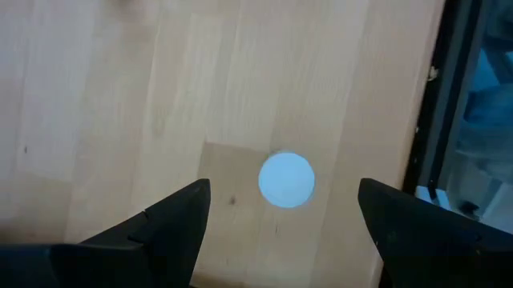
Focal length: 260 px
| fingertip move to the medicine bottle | 0.003 m right, 0.000 m up, 0.012 m forward |
